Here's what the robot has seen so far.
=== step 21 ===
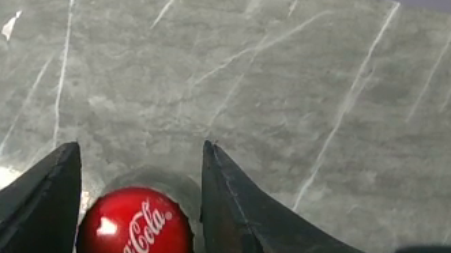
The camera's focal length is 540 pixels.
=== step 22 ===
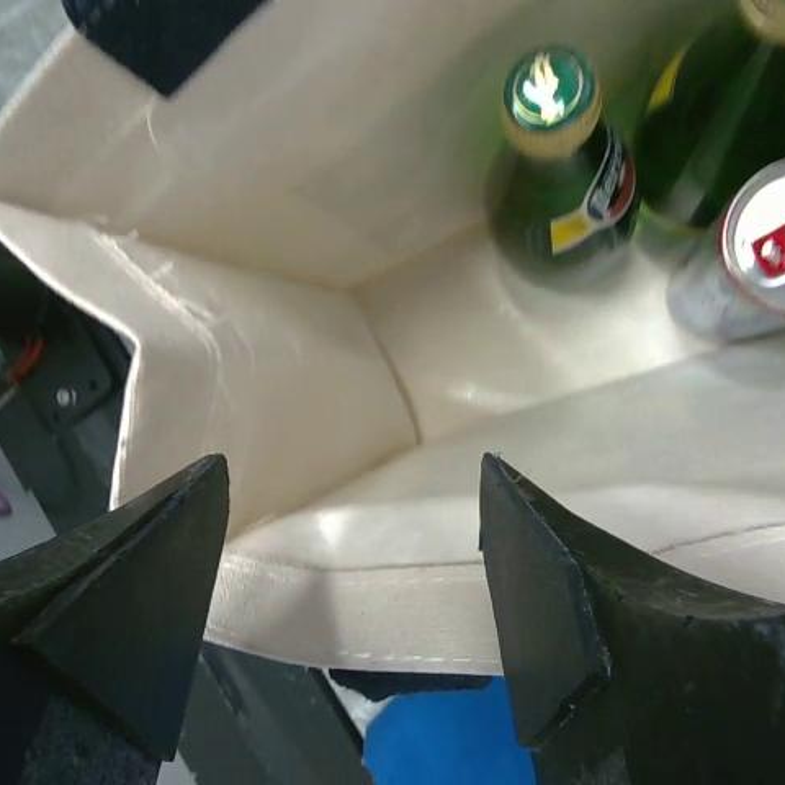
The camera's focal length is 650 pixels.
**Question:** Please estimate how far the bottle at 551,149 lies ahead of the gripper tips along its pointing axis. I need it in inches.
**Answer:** 3.7 in

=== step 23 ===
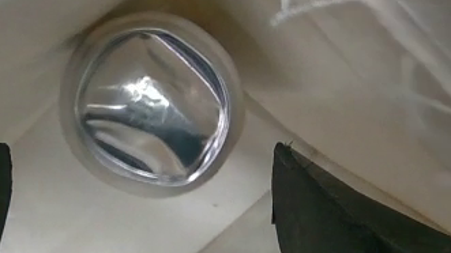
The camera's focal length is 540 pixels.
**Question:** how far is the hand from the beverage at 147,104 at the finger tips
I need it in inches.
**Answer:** 0.6 in

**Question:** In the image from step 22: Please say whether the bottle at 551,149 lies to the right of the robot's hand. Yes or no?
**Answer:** yes

